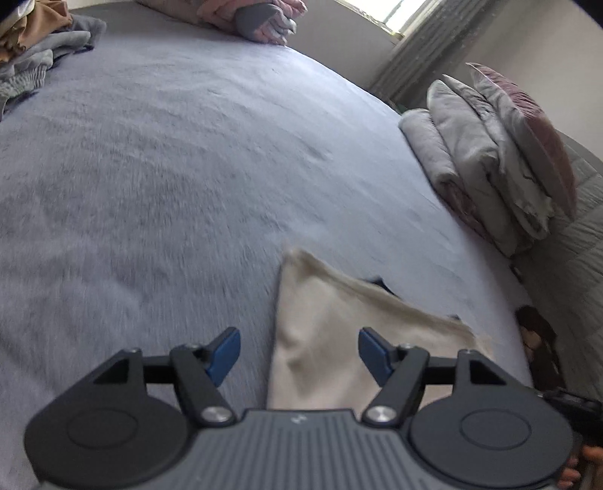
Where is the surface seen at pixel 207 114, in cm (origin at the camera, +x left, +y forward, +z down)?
(12.9, 34.4, -21.4)

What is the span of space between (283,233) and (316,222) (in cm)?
5.8

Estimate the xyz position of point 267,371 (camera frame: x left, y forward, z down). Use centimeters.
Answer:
(2.2, 18.9, 7.5)

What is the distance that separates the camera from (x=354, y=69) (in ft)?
6.205

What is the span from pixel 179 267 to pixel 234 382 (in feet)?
0.307

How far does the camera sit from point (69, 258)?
150mm

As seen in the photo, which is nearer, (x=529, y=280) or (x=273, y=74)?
(x=273, y=74)

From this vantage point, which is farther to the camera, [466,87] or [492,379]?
[466,87]

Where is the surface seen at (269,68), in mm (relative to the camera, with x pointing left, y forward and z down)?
(84, 653, -556)

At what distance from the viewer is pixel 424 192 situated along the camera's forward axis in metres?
0.643

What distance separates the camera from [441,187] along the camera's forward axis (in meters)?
0.714

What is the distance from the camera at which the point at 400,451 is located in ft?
0.152

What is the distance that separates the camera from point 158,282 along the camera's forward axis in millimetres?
183

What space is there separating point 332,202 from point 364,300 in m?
0.160

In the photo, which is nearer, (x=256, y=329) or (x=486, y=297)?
(x=256, y=329)

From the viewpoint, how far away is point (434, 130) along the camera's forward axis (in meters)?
0.825

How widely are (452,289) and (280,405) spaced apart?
372 mm

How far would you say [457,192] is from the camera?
702mm

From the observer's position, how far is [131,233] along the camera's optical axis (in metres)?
0.191

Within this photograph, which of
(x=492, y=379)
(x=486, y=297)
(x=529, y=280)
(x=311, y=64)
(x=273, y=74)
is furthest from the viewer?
(x=311, y=64)

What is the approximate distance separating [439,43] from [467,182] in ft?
6.149

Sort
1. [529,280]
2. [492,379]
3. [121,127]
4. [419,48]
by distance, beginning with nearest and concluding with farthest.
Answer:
[492,379] → [121,127] → [529,280] → [419,48]

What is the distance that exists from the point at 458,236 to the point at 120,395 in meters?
0.700
